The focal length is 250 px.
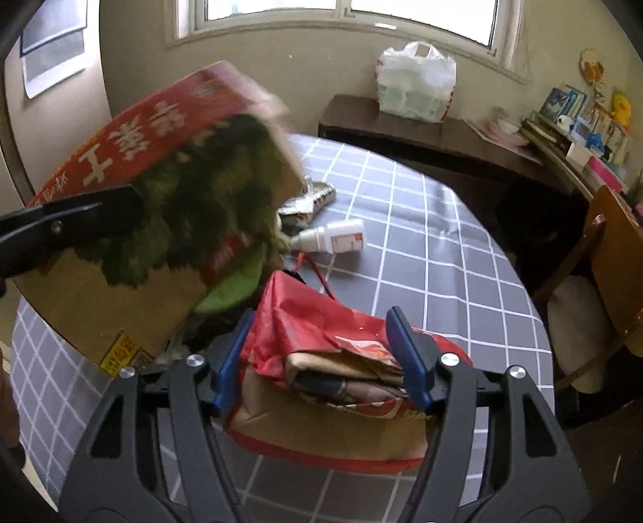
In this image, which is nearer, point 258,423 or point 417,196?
point 258,423

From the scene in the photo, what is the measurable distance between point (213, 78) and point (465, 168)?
67.0cm

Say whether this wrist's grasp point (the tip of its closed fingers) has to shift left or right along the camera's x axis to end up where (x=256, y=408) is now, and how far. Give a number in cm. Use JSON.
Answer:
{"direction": "left", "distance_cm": 2.4}

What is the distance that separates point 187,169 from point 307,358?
93 millimetres

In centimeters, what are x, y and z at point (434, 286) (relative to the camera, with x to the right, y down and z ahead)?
(8.7, 2.9, 18.1)

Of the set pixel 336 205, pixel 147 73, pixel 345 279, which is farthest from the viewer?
pixel 147 73

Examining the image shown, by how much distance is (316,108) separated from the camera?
35.95 inches

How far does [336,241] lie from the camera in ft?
0.595

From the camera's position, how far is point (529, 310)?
0.539ft

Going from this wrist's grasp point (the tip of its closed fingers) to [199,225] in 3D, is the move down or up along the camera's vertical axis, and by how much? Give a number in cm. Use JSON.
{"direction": "up", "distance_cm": 4.8}

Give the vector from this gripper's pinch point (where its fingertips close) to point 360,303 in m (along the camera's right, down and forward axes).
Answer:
(0.024, 0.002, 0.039)

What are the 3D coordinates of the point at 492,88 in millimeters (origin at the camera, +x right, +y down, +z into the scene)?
(695, -660, 678)

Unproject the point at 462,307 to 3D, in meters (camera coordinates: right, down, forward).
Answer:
(0.108, 0.046, 0.168)

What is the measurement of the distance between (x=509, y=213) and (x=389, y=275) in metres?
0.723

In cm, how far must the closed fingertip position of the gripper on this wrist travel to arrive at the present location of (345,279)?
5.7

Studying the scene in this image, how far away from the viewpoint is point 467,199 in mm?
632

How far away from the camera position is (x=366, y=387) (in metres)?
0.073

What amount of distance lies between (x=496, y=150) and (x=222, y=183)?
33.72 inches

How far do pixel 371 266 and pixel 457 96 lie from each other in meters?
0.983

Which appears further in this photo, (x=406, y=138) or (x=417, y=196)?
(x=406, y=138)

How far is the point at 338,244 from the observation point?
18.2cm

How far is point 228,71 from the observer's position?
0.099m

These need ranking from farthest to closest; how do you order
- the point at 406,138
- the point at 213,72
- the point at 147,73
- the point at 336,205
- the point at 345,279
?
the point at 147,73 > the point at 406,138 > the point at 336,205 > the point at 345,279 > the point at 213,72

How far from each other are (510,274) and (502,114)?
37.32 inches

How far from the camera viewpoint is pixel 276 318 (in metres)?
0.087

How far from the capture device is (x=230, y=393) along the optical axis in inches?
2.64

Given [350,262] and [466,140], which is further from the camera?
[466,140]
